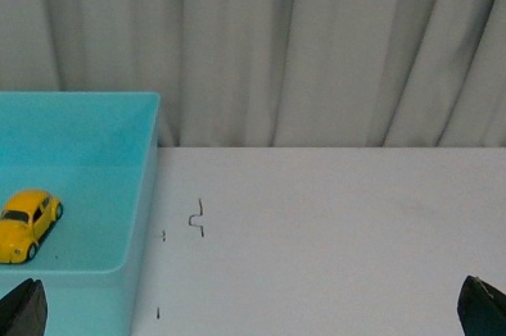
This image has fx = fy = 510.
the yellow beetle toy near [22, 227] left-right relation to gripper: left
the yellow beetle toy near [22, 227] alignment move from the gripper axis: 17 centimetres left, 21 centimetres down
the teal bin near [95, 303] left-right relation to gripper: left
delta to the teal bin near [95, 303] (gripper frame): 8 centimetres left, 18 centimetres down, 18 centimetres forward
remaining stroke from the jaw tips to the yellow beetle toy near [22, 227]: 31 centimetres
